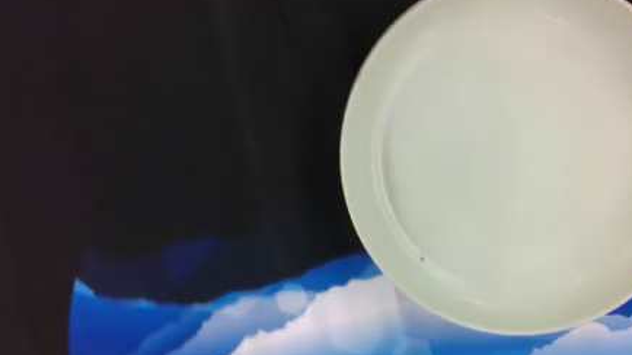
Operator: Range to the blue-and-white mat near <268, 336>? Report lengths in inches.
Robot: 15.8 in
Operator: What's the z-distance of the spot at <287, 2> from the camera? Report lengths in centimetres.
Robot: 39.6 cm
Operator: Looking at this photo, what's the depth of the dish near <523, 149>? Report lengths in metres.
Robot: 0.377 m
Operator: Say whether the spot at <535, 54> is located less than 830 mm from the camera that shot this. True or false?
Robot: true
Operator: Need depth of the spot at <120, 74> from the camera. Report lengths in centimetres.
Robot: 40.8 cm
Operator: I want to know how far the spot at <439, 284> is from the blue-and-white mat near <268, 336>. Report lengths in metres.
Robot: 0.109 m
